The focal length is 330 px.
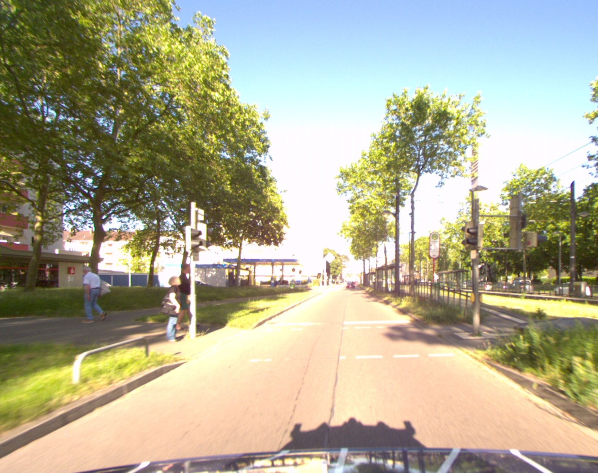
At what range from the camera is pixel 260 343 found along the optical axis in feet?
29.6

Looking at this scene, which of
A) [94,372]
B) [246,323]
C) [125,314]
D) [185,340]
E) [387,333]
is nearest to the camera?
[94,372]

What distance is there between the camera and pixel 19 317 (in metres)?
13.1

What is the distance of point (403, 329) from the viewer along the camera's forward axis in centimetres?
1006

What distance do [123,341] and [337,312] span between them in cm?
990

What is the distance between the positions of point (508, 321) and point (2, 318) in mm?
17532

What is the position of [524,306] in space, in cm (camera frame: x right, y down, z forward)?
(1193, 360, 1567)

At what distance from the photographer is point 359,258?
77.0 meters

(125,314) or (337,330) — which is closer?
(337,330)

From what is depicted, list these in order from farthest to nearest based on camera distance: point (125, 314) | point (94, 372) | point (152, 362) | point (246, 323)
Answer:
point (125, 314), point (246, 323), point (152, 362), point (94, 372)

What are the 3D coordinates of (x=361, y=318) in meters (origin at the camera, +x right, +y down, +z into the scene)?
(2.73, 3.48, 13.55)

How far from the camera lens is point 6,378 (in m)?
5.40

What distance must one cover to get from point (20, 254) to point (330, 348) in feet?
121

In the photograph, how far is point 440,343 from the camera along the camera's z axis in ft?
25.5

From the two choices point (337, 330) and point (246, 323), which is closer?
point (337, 330)

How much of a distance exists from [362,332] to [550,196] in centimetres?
2561

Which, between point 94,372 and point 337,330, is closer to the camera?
point 94,372

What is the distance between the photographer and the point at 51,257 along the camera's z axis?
123 ft

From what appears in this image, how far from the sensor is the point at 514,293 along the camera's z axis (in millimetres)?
26986

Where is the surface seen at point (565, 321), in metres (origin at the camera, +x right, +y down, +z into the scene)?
(9.16, 2.86, 9.91)

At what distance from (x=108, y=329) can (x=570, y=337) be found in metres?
11.7

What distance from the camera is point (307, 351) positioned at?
7.59m

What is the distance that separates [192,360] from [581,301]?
1948 centimetres
